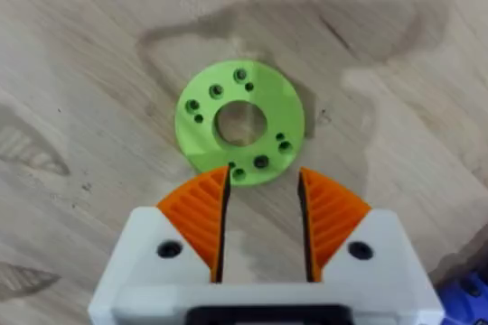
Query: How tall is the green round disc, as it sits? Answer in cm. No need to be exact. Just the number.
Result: 2
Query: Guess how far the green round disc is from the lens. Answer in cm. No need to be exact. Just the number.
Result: 22
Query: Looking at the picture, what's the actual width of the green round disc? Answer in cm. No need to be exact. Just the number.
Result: 9
